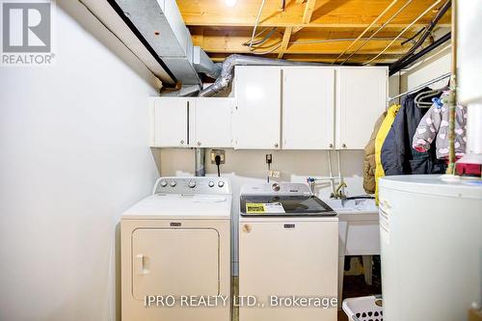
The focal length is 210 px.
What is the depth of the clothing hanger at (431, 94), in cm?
152.9
